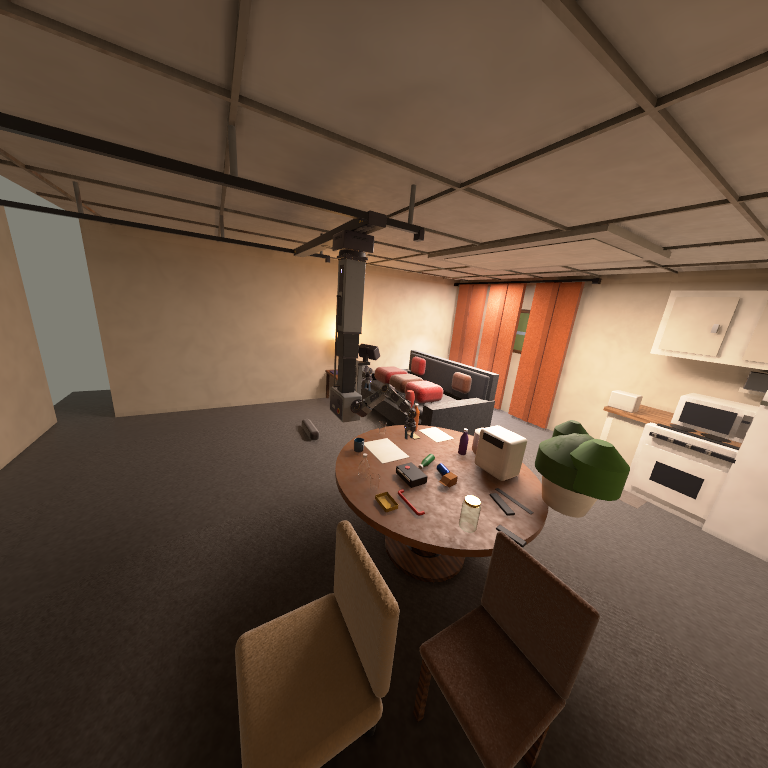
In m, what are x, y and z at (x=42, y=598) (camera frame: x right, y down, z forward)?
(-2.143, 1.346, 1.763)

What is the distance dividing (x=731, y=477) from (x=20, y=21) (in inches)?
204.65

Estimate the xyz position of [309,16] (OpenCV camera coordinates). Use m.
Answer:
(-0.201, -0.992, 0.758)

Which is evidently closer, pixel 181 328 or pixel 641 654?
pixel 641 654

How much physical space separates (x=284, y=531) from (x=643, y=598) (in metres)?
2.839

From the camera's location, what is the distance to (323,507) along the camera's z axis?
9.003 feet

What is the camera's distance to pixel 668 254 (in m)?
2.678

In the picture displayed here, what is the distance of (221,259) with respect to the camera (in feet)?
14.197

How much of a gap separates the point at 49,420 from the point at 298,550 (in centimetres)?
417.0

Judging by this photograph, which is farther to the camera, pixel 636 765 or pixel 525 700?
pixel 636 765

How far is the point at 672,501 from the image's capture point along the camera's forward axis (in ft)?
10.106

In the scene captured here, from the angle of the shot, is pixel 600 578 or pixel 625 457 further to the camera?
pixel 625 457

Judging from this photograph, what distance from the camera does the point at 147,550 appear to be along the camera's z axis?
214.2 centimetres

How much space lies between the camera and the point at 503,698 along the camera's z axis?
1124mm

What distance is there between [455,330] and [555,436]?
5.231 m

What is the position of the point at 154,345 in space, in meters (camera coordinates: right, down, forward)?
(-3.435, -0.576, 4.206)

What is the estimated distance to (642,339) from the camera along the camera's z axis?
12.986ft

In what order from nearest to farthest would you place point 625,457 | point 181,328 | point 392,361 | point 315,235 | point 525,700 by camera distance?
point 525,700
point 315,235
point 625,457
point 181,328
point 392,361

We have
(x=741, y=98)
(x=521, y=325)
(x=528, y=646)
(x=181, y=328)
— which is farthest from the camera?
(x=521, y=325)

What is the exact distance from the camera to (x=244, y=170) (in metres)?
1.745

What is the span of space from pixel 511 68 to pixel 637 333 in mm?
4501

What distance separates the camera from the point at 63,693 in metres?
1.368

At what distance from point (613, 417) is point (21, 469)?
6.846 meters
